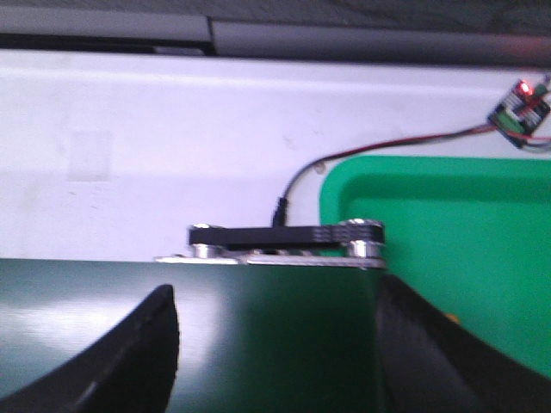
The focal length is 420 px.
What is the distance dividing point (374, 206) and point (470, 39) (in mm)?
153

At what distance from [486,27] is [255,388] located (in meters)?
0.283

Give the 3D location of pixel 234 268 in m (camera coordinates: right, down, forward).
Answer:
(-0.024, 0.038, 0.226)

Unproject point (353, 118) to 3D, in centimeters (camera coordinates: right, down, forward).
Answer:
(5.9, -6.3, 33.2)

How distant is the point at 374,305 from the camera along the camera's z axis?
0.746 feet

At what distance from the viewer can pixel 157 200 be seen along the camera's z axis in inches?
11.78

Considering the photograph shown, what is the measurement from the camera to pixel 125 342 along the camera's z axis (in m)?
0.083

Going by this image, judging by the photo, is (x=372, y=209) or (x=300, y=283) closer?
(x=300, y=283)

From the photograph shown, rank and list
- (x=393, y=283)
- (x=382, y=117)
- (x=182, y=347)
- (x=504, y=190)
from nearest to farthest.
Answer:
(x=393, y=283), (x=182, y=347), (x=504, y=190), (x=382, y=117)

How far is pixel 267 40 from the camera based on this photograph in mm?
329

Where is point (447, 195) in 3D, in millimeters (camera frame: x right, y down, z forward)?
(124, -1, 311)

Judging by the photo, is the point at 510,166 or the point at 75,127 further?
the point at 75,127

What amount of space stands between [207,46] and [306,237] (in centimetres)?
18.6

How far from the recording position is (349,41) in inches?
13.05

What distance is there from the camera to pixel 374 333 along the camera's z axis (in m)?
0.223

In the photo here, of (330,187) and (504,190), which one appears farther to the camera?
(504,190)

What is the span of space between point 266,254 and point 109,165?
5.54 inches

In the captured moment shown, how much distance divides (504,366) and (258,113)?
280 mm

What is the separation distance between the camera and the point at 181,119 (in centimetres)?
32.4

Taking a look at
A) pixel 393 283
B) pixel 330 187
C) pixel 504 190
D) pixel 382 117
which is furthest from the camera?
pixel 382 117

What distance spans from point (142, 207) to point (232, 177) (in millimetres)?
67

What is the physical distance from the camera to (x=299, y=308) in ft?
0.730

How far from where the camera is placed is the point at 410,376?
0.302ft
